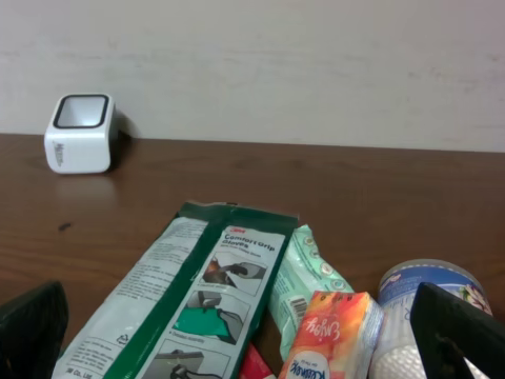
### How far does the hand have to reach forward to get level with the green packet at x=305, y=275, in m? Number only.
0.175

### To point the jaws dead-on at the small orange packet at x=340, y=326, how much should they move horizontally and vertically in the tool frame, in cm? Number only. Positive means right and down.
[6.8, 10.5]

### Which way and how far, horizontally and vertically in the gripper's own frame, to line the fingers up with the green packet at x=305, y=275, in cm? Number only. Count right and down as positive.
[6.2, 12.7]

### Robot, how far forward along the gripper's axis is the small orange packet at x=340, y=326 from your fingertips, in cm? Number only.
9.5

